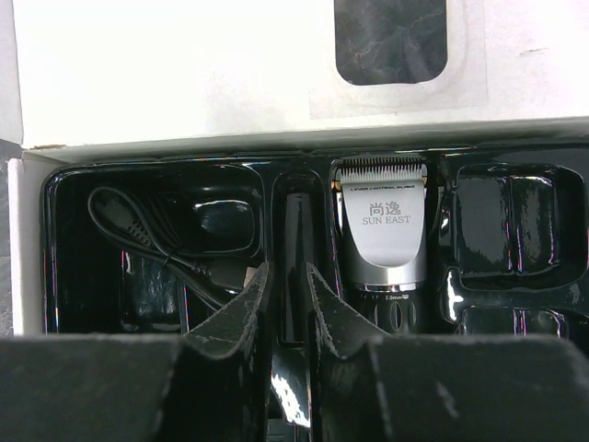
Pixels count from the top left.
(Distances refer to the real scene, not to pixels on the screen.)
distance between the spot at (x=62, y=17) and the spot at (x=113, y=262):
4.8 inches
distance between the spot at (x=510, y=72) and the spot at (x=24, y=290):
9.0 inches
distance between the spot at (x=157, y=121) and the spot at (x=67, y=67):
1.9 inches
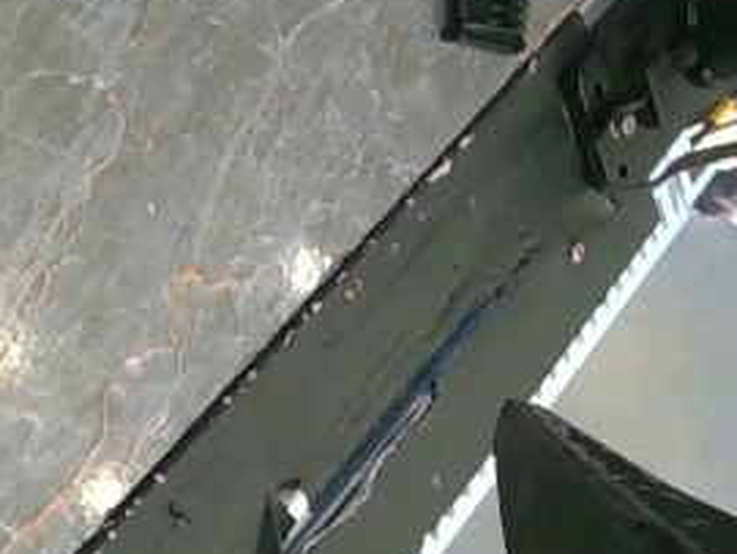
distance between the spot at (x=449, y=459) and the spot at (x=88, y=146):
7.7 inches
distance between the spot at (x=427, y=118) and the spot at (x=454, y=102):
0.6 inches
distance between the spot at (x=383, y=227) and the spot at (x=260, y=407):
3.0 inches
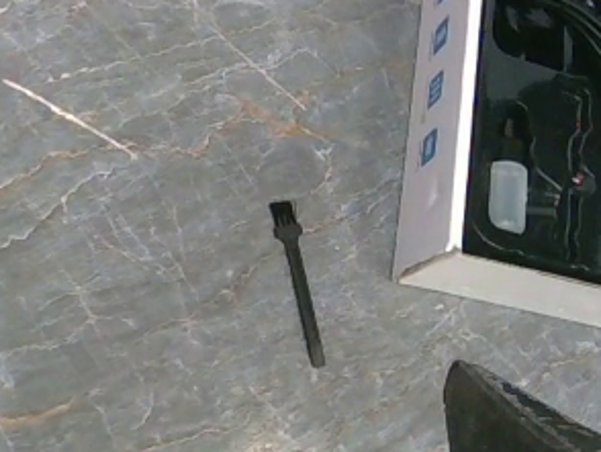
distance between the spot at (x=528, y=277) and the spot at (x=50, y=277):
8.3 inches
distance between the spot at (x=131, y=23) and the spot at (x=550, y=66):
8.2 inches
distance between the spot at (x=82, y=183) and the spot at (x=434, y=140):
6.4 inches
